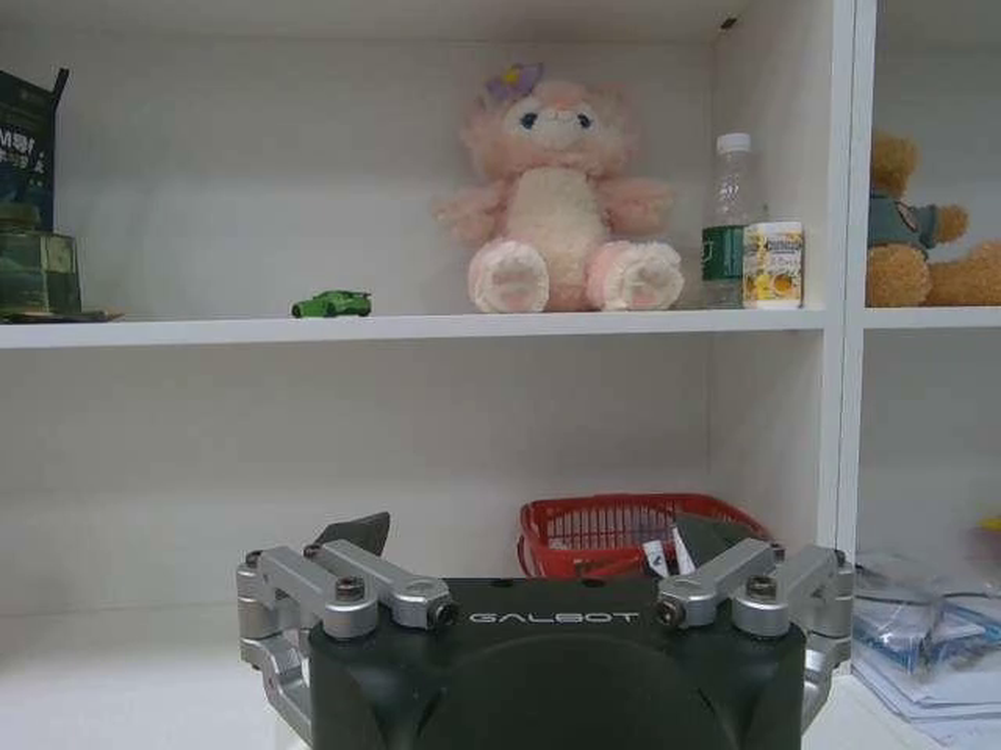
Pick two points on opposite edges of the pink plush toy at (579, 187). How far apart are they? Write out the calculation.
Actual size: about 20.5 cm
Edge pixels: (466, 190), (666, 186)
Apparent size = sqrt((666 - 466)^2 + (190 - 186)^2) = 200 px
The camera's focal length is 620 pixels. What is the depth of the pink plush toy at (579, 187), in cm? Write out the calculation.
Depth = focal length * actual size / apparent size = 620 * 20.5 / 200 = 63.5 cm
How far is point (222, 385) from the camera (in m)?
0.734
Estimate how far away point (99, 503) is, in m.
0.735
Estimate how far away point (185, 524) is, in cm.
74.6
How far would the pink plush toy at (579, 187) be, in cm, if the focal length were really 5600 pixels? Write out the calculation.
Depth = focal length * actual size / apparent size = 5600 * 20.5 / 200 = 574.0 cm
